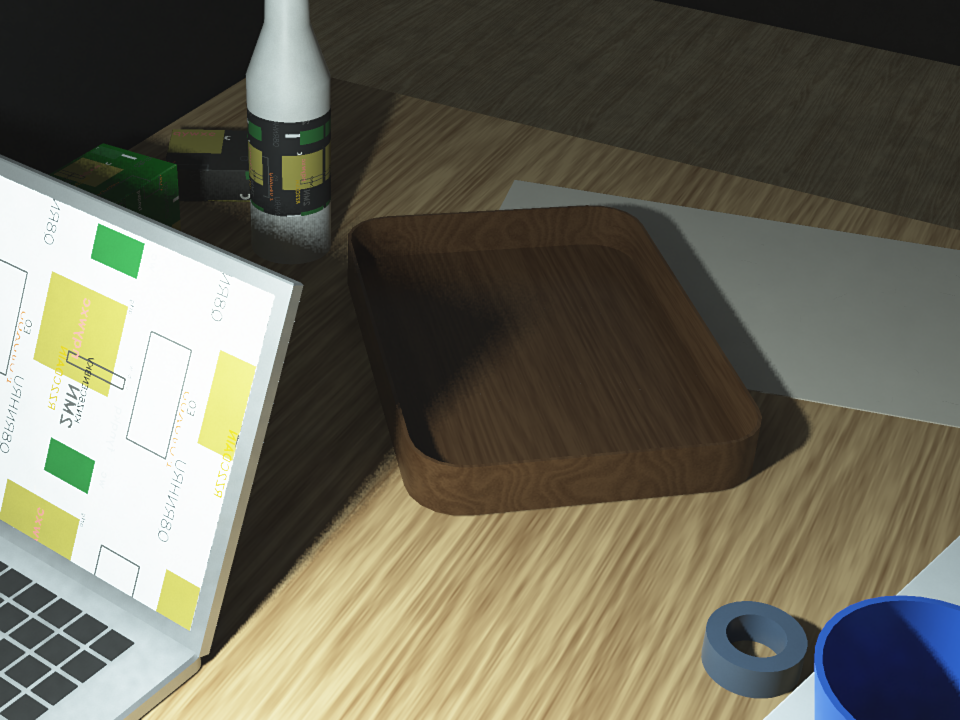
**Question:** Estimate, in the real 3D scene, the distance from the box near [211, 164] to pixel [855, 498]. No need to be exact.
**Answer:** 57 centimetres

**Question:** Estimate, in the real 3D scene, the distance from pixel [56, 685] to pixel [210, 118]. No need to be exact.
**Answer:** 70 centimetres

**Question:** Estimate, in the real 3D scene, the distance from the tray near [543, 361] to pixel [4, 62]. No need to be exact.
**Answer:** 46 centimetres

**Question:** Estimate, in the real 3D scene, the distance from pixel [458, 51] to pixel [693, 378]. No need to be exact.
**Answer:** 308 centimetres

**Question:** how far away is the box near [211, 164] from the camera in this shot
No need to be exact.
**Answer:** 119 centimetres

